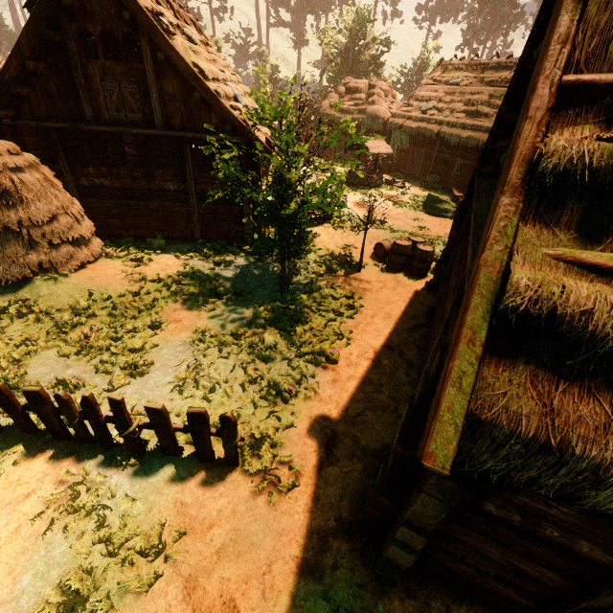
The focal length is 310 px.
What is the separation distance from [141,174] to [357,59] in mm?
39894

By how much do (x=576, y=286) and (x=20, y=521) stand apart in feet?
22.4

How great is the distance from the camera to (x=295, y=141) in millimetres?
6305

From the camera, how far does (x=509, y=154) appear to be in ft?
8.49

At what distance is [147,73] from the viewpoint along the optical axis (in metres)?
9.11

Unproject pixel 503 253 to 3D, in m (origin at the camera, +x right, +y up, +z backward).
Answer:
(1.41, 0.38, -2.20)

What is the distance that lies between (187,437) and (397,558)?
3640 millimetres

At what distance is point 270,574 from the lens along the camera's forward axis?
396 cm

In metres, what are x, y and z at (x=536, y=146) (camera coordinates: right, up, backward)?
(1.73, 1.21, -2.30)

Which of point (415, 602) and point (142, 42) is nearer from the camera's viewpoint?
point (415, 602)

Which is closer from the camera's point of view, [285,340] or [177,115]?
[285,340]

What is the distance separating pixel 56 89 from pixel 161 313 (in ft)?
25.4

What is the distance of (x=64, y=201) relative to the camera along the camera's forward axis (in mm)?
8367

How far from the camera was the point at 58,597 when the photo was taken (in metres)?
3.64

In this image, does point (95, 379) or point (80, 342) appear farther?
point (80, 342)

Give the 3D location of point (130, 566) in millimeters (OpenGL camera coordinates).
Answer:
(-2248, -3326, -3920)

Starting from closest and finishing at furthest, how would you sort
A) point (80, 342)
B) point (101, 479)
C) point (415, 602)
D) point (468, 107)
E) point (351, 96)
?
1. point (415, 602)
2. point (101, 479)
3. point (80, 342)
4. point (468, 107)
5. point (351, 96)

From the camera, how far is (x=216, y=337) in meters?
7.50

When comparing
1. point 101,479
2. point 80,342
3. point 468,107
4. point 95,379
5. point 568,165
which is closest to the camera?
point 568,165

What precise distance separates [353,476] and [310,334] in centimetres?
353

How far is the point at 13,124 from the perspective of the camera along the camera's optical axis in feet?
30.5

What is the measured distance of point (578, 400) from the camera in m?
1.92

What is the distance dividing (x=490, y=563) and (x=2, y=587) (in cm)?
573
